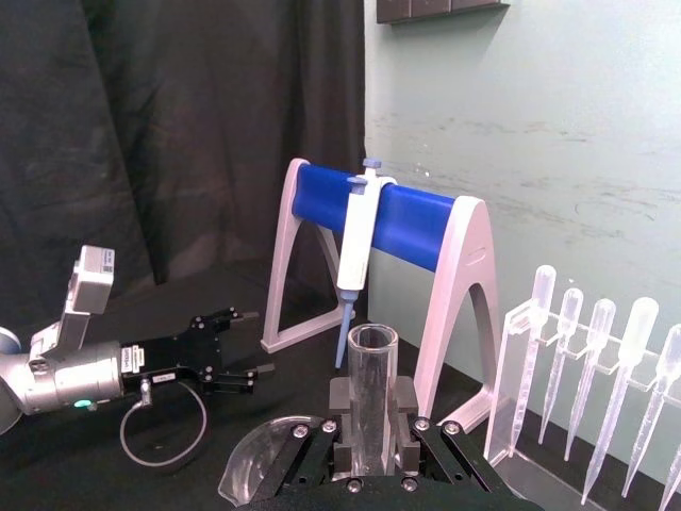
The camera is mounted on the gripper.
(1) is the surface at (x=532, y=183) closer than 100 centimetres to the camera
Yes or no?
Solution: yes
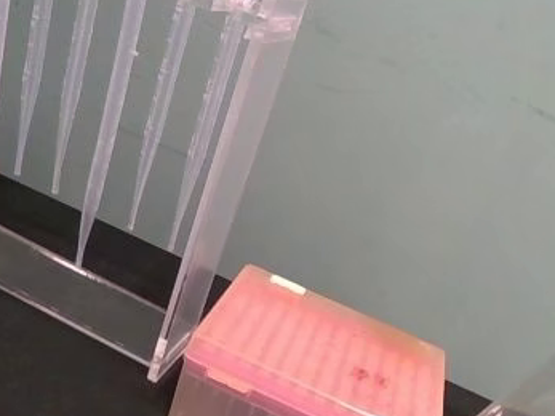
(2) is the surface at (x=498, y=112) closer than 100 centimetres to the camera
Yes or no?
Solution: yes
